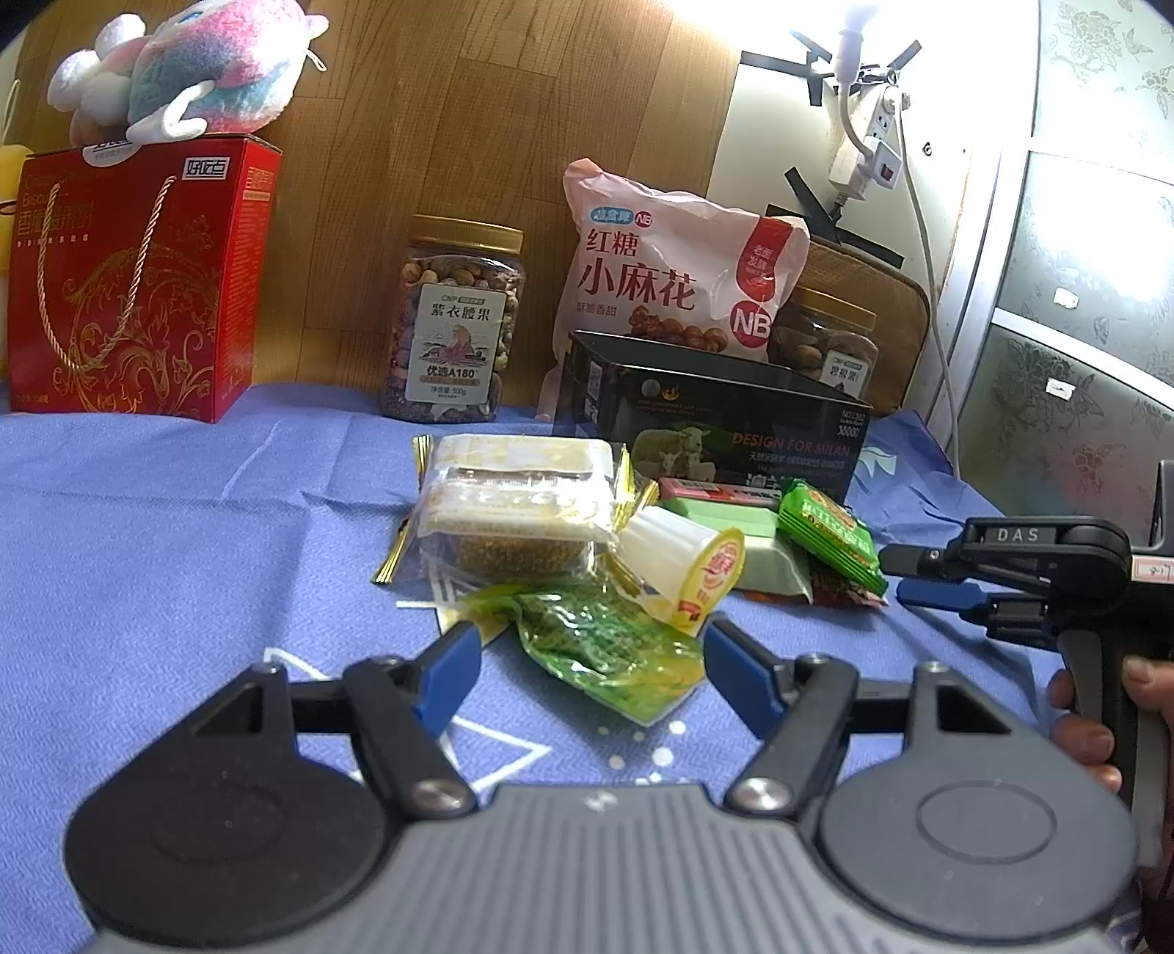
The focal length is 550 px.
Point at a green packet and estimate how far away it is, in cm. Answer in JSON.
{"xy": [610, 646], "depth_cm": 19.2}
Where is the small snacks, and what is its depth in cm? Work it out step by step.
Location: (624, 544)
Opposite edges: (648, 614), (696, 522)
Size in pixels = √((696 - 648)² + (614 - 522)²) = 104 px
Real size ≈ 4.3 cm
Distance from the camera = focal length × real size / size in pixels = 550 × 4.3 / 104 = 22.7 cm
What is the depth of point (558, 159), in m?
0.411
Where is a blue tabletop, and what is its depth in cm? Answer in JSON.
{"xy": [184, 529], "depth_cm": 19.1}
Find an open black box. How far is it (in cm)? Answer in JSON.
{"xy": [720, 426], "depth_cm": 32.2}
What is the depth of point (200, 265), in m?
0.252
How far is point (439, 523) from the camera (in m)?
0.210
